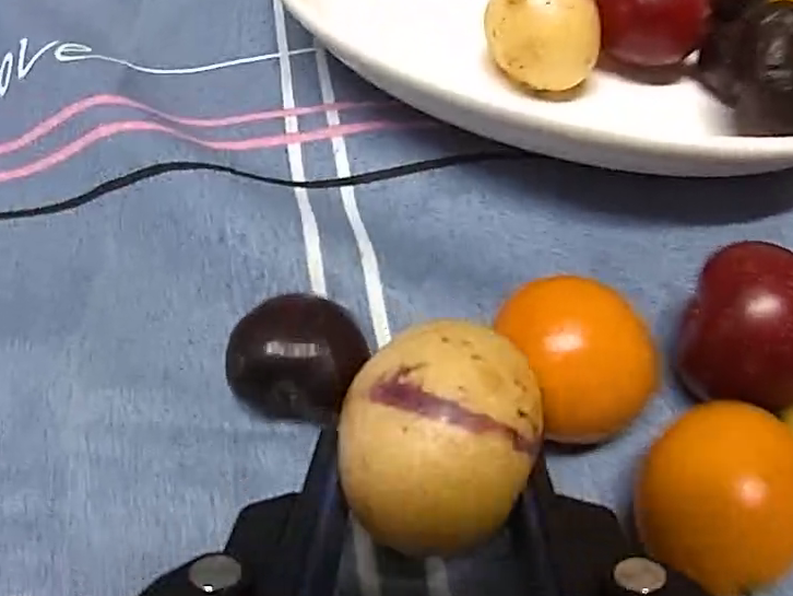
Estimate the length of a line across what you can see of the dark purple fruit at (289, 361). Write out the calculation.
True span ~ 2.9 cm
Edges: (260, 413), (326, 298)
Apparent span = sqrt((326 - 260)**2 + (413 - 298)**2) = 133 px
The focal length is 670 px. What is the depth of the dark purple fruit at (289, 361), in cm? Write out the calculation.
Distance from the camera = focal length * true span / apparent span = 670 * 2.9 / 133 = 14.6 cm
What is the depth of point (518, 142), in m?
0.174
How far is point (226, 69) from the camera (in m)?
0.230
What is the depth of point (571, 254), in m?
0.177
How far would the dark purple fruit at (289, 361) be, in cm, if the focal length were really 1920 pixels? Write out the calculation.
Distance from the camera = focal length * true span / apparent span = 1920 * 2.9 / 133 = 41.9 cm
